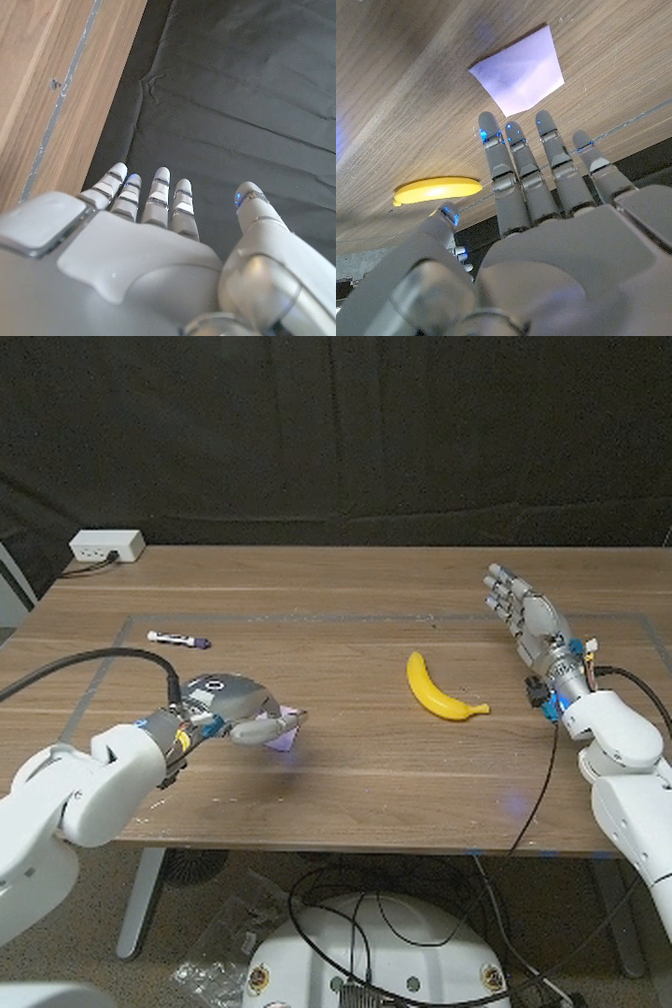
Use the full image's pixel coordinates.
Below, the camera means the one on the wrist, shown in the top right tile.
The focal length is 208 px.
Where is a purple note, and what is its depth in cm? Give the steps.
Location: (519, 72)
Opposite edges: (489, 93), (557, 55)
Size in the image = √((557 − 489)² + (93 − 55)²) = 78 px
Actual size ≈ 7.4 cm
Distance = focal length × actual size ÷ size in the image = 208 × 7.4 ÷ 78 = 19.7 cm
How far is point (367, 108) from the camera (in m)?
0.196
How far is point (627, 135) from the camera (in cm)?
45.6
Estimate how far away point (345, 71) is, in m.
0.158
